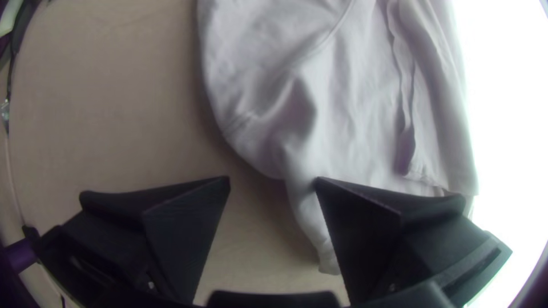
Question: how far is it the surface at [229, 32] to the surface at [283, 53]
Give it in millimeters.
Answer: 45 millimetres

Question: camera to the surface at [342, 170] distance pls
Give it in millimeters.
Answer: 132 millimetres

Question: Please report the distance between the lens and the surface at [339, 235]. Give it in millimeters.
Answer: 74 millimetres

Question: Along the viewing direction, how far away is the surface at [296, 227] in millimeters?
Answer: 134 millimetres

Question: Measure the straight-line distance from the surface at [342, 170] to the surface at [272, 171]. Give it in millimeters.
Answer: 50 millimetres

Question: what is distance of the surface at [283, 53] to the camera
Give it in millimeters.
Answer: 139 millimetres

Question: How far does the camera sit from the surface at [282, 285] in millimeters?
Answer: 125 millimetres

Question: Please determine how far apart the surface at [282, 285] and the surface at [296, 227] are. Give it in millimeters.
Answer: 58 millimetres

